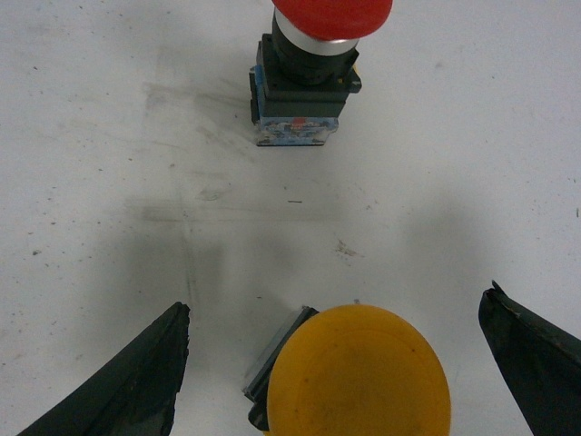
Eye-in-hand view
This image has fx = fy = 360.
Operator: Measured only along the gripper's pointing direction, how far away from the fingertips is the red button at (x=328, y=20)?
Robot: ~37 mm
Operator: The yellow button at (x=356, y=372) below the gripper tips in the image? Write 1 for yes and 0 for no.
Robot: 1
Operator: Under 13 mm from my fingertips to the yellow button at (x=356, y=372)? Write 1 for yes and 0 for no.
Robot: 0
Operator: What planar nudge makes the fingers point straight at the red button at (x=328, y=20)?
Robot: Right by 2 mm / up by 68 mm
